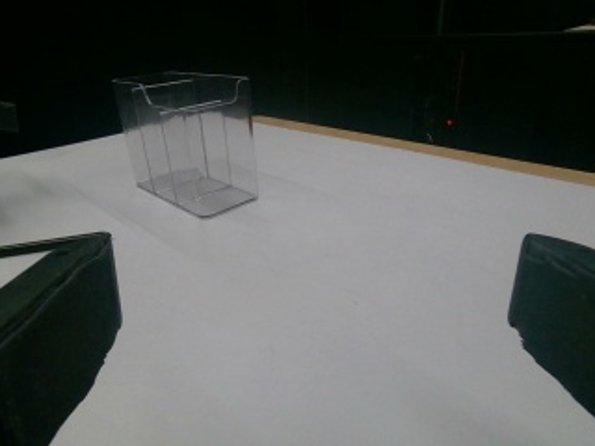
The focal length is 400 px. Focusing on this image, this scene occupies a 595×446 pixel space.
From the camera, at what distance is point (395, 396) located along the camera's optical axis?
0.167 m

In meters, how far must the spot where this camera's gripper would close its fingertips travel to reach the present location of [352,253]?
0.161

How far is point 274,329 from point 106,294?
132 millimetres

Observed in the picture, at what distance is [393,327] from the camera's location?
0.204 metres

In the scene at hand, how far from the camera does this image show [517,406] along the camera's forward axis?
0.531ft

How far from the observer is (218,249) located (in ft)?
0.912

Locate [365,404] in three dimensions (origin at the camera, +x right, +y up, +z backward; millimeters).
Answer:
(27, -73, -164)

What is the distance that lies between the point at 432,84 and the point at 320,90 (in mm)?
626

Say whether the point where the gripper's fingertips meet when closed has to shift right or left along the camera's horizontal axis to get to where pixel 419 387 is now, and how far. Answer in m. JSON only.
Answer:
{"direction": "right", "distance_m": 0.048}

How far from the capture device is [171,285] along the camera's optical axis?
0.241 metres

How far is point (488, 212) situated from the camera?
0.319 m

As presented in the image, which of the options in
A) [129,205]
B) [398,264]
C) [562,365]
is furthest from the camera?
[129,205]

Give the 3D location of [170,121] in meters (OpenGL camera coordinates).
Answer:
(-0.097, 0.077, -0.301)

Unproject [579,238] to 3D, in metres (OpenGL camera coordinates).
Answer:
(0.188, -0.011, -0.278)

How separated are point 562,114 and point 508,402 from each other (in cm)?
168.3

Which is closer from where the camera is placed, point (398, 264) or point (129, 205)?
point (398, 264)

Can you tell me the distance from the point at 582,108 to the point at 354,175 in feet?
4.817

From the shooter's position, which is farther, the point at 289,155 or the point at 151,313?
the point at 289,155

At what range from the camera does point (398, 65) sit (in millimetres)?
1678

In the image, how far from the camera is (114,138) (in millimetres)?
580

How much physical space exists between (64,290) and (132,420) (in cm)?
11.6

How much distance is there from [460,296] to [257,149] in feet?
1.074

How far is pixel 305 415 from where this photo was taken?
0.523ft

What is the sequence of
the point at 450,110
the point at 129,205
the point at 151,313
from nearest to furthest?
the point at 151,313, the point at 129,205, the point at 450,110

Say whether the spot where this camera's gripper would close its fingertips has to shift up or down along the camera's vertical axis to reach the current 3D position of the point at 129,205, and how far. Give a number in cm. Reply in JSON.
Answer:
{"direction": "up", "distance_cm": 2.4}

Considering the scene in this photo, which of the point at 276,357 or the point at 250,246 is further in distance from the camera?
the point at 250,246

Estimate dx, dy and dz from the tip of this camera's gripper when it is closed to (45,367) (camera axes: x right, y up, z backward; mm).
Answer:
(-43, -14, 51)
